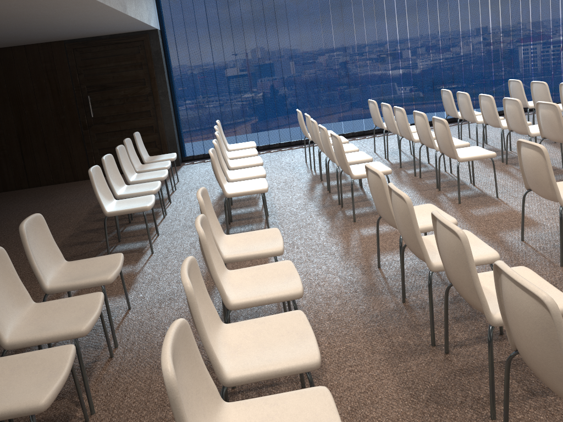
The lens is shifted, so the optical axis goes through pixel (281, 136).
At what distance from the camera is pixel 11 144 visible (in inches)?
329

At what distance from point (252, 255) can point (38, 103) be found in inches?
259

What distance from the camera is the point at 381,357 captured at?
9.00ft

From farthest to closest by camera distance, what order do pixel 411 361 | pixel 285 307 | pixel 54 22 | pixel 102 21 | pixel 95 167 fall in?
pixel 102 21, pixel 54 22, pixel 95 167, pixel 285 307, pixel 411 361

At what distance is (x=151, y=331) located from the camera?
333 centimetres

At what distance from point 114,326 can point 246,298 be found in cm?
138

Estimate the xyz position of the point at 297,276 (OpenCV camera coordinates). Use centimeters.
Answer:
(9, 83, 285)

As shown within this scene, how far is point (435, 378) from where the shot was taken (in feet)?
8.28

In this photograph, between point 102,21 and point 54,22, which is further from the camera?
point 102,21

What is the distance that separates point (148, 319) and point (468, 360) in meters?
2.17

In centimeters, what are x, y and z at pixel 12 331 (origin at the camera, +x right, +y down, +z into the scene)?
(-146, 106, 261)

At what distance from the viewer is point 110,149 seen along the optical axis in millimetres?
8620

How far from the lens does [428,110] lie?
30.7 ft

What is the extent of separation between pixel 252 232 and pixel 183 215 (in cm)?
243

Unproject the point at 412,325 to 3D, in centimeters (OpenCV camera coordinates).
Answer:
(82, 118, 301)

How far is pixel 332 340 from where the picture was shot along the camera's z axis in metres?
2.96

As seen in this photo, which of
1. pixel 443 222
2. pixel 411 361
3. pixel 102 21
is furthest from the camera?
pixel 102 21

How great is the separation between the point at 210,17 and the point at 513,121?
5313 mm

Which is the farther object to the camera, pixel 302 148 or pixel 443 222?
pixel 302 148

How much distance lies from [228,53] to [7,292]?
21.3ft

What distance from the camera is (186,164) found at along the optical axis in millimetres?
8832

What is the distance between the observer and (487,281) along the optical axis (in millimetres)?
2518

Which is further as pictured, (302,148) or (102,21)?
(302,148)
